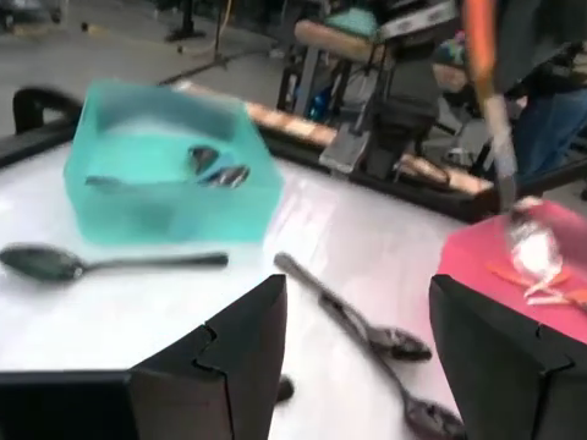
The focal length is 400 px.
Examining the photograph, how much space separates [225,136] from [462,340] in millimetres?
515

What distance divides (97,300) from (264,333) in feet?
0.893

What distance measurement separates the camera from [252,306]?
85 mm

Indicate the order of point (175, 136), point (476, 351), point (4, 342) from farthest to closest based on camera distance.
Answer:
1. point (175, 136)
2. point (4, 342)
3. point (476, 351)

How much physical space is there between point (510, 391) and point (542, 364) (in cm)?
1.1

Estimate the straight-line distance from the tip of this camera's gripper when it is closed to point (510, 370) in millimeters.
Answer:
48

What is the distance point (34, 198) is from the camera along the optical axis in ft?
1.278

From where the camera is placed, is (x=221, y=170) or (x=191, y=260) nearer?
(x=191, y=260)

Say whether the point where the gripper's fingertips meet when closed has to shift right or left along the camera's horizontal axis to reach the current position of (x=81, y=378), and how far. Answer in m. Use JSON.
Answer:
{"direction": "left", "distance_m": 0.037}

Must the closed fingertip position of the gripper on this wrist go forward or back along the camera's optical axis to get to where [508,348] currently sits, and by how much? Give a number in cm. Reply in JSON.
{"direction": "back", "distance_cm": 4.3}

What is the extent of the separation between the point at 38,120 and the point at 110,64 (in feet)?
9.346

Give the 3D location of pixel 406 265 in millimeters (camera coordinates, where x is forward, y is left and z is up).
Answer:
(423, -123, -50)

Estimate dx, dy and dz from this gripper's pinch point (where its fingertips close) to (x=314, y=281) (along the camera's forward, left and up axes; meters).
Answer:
(0.262, -0.002, -0.038)

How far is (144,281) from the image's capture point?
1.093 ft

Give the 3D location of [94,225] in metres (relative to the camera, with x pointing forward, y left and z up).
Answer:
(0.342, 0.165, -0.005)

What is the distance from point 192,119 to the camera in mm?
559

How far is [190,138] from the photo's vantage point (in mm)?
555

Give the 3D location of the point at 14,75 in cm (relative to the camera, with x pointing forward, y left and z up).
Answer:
(249.8, 167.6, 87.3)

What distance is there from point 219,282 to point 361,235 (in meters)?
0.180

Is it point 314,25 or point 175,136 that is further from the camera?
point 314,25

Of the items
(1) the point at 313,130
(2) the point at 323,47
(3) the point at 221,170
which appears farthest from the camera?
(2) the point at 323,47

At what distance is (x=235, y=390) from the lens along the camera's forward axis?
0.063 meters

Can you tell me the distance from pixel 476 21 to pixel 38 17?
4043 mm

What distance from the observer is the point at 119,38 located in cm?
348.2

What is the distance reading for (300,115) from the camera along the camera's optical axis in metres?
1.890

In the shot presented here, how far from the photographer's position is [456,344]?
0.085m

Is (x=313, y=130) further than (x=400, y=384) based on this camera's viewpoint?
Yes
